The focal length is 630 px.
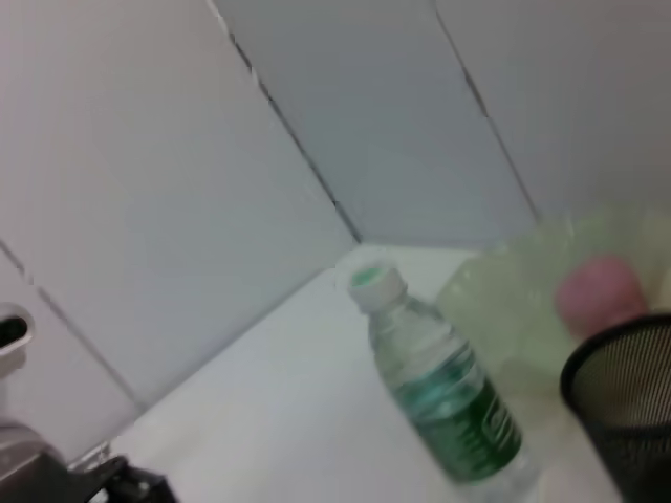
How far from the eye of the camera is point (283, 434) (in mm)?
608

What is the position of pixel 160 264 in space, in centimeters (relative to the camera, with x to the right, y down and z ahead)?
(-24.1, 1.5, 84.6)

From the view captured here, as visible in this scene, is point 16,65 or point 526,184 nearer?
point 526,184

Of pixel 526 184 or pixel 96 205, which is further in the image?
pixel 96 205

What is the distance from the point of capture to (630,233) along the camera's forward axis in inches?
20.05

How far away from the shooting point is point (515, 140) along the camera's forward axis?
1.873ft

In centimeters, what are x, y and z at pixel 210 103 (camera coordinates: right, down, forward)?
(-17.9, -20.3, 86.2)

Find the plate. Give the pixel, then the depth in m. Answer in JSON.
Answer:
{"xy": [524, 294], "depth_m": 0.566}

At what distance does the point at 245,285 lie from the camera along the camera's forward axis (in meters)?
0.902

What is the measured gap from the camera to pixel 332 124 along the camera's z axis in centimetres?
80.4

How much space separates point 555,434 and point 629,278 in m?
0.129

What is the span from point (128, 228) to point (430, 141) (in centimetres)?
40.8

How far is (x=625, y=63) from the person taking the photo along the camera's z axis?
0.441 m

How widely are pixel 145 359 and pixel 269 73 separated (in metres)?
0.413

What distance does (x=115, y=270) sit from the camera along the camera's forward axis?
819 mm

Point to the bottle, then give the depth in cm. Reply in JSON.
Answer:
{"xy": [435, 393], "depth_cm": 36.2}

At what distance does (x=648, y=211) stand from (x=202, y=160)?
0.569 metres

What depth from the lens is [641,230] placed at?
0.499 meters

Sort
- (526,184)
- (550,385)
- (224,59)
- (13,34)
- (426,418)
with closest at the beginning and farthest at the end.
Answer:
(426,418) < (550,385) < (526,184) < (13,34) < (224,59)
